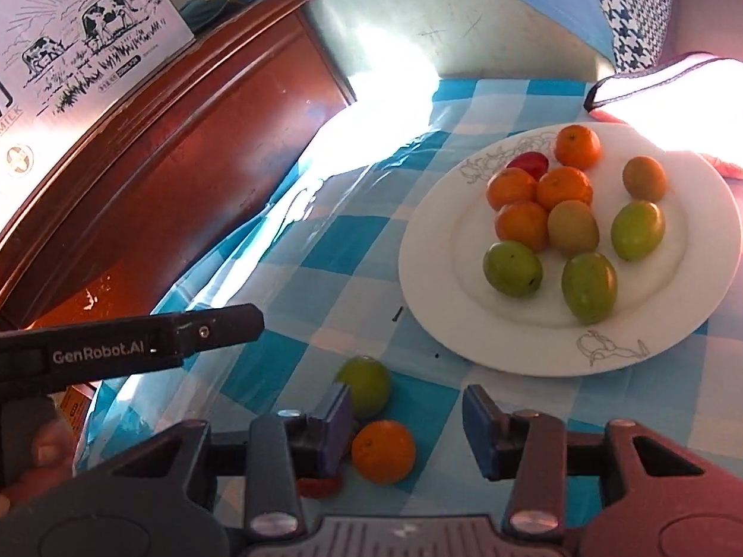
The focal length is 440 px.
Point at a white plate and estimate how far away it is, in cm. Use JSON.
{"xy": [668, 294], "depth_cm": 18.3}
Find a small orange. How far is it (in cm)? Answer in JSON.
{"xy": [565, 184], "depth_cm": 23.3}
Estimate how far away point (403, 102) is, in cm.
45.8
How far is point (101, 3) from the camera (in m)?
0.288
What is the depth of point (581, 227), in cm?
21.4
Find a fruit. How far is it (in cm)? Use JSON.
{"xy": [384, 446], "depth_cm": 18.9}
